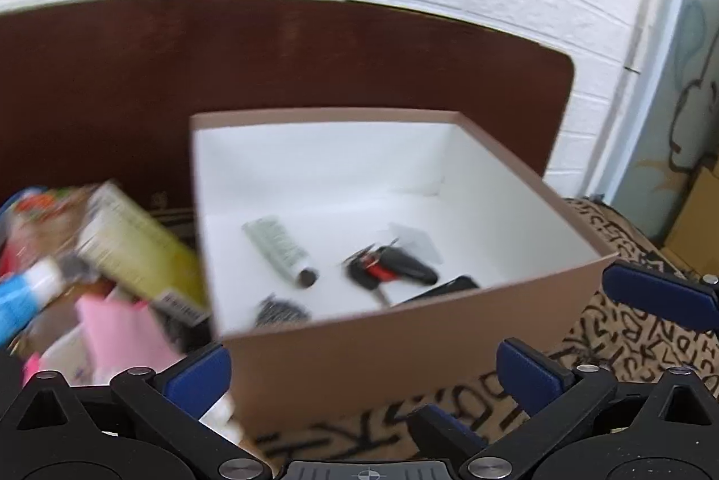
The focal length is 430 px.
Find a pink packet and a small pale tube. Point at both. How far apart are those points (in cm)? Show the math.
Pink packet: pixel (120, 335), depth ~ 24.0 cm
Small pale tube: pixel (274, 247), depth ~ 40.8 cm
Difference in the image plane ~ 9.1 cm
Depth difference = 40.8 - 24.0 = 16.8 cm
Distance = sqrt(difference in the image plane**2 + depth difference**2) = sqrt(9.1**2 + 16.8**2) = 19.1 cm
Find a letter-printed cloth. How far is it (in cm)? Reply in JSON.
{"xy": [626, 352], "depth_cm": 38.4}
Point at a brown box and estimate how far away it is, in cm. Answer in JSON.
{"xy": [405, 346], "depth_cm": 24.8}
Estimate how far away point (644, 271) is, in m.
0.146
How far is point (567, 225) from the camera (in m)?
0.349
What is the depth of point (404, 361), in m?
0.262
